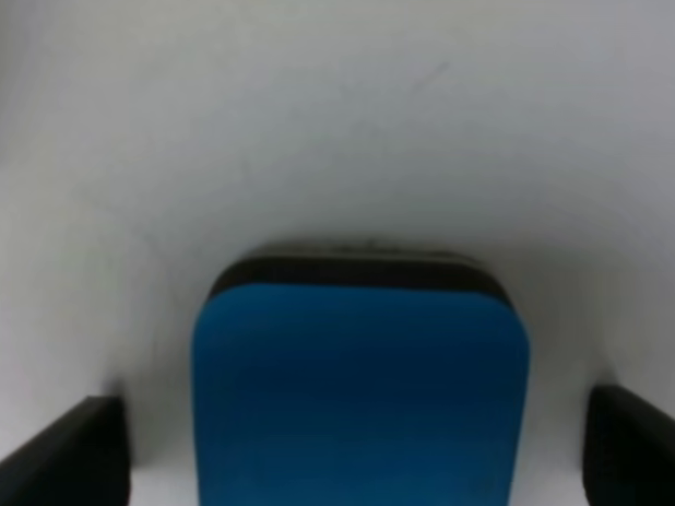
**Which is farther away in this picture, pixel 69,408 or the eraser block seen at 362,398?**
pixel 69,408

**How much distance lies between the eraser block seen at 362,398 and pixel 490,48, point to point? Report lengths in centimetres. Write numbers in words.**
six centimetres

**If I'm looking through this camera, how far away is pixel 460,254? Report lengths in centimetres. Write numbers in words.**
eleven centimetres

